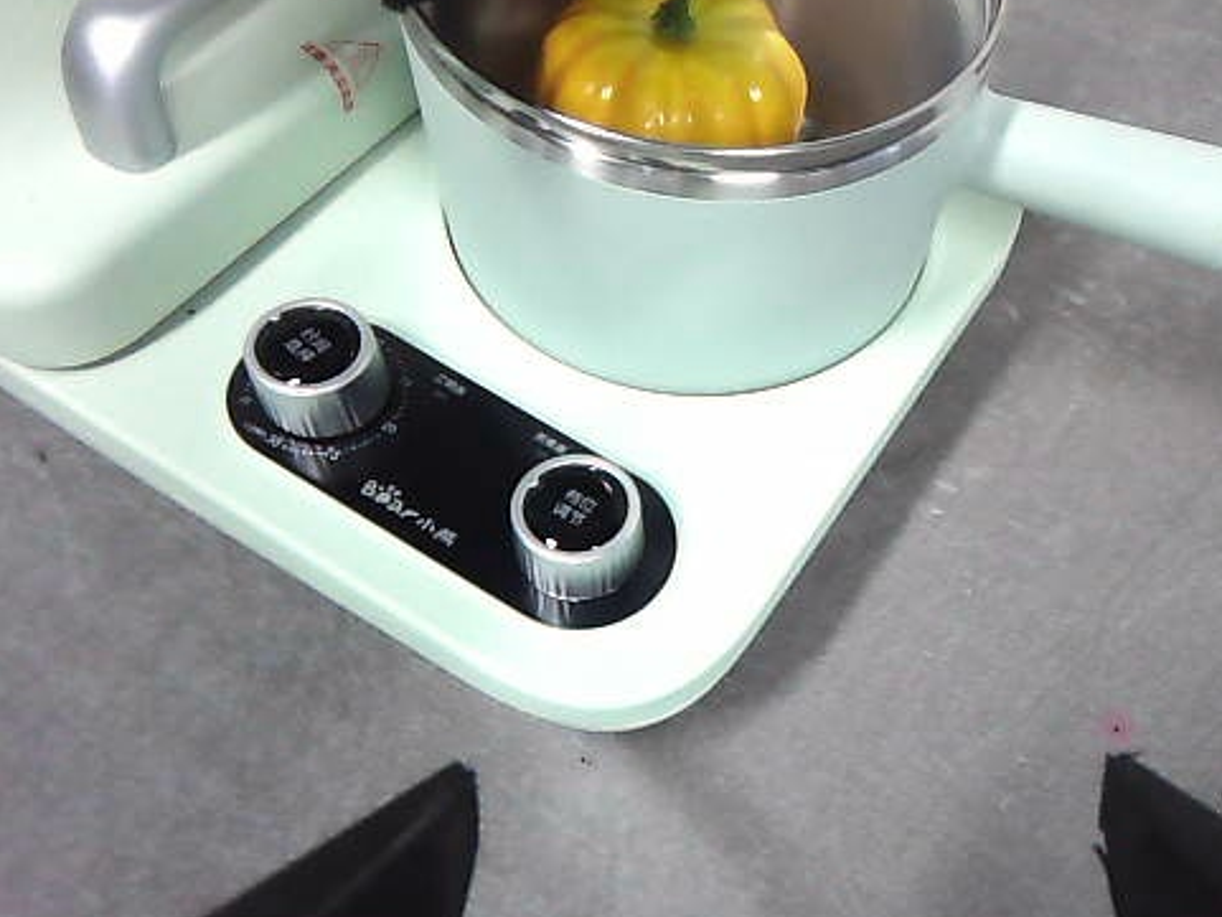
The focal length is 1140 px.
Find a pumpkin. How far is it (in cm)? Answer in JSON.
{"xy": [677, 62], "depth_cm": 33.0}
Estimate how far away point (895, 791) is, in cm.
34.2
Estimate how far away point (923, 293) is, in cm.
36.6
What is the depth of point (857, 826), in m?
0.335
